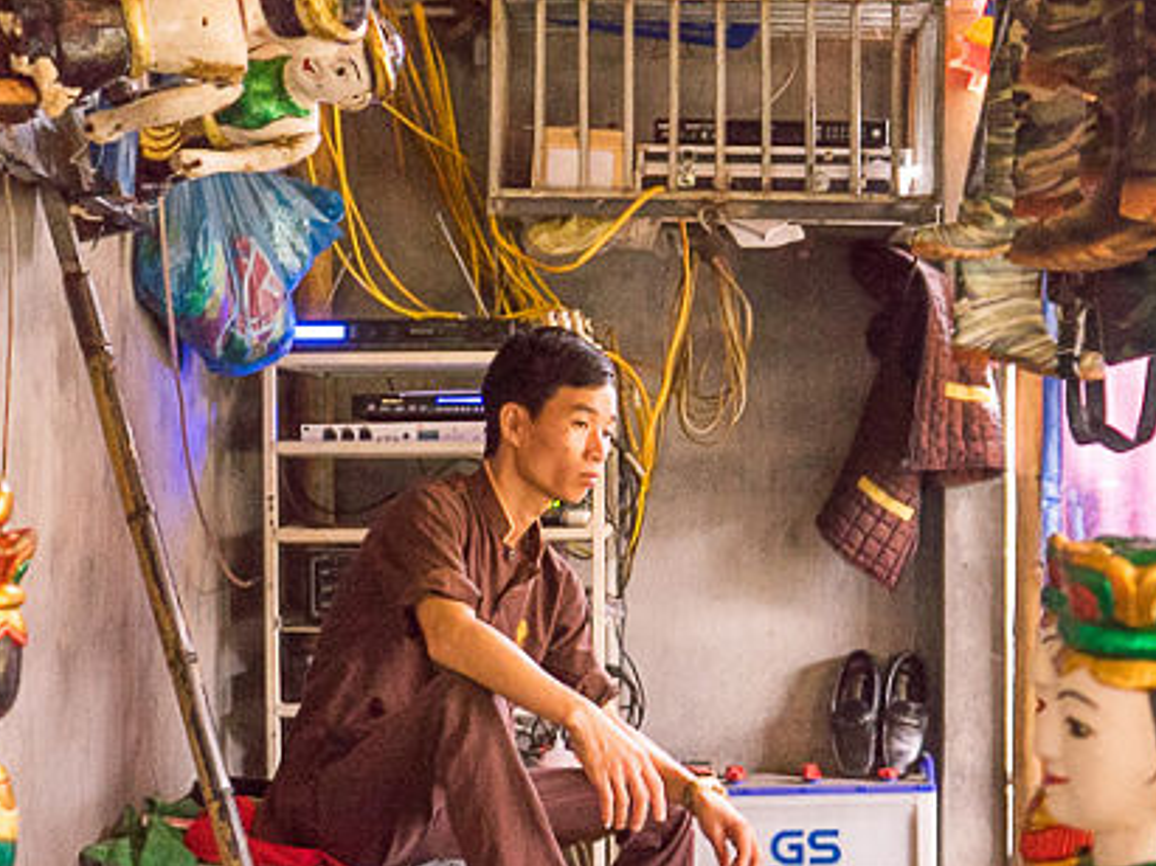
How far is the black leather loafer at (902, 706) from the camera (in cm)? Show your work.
Edges: (908, 651), (904, 774)
True span ~ 36.0 cm
Span in the image = sqrt((908 - 904)**2 + (774 - 651)**2) = 123 px
Focal length ~ 1710 px
Distance = focal length * true span / span in the image = 1710 * 36.0 / 123 = 500.5 cm
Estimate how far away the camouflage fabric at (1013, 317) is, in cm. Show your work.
Edges: (1004, 259), (1004, 364)
True span ~ 21.6 cm
Span in the image = 364 - 259 = 105 px
Distance = focal length * true span / span in the image = 1710 * 21.6 / 105 = 351.8 cm
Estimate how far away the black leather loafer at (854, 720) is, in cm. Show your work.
Edges: (858, 649), (852, 777)
True span ~ 37.7 cm
Span in the image = sqrt((858 - 852)**2 + (777 - 649)**2) = 128 px
Distance = focal length * true span / span in the image = 1710 * 37.7 / 128 = 503.6 cm
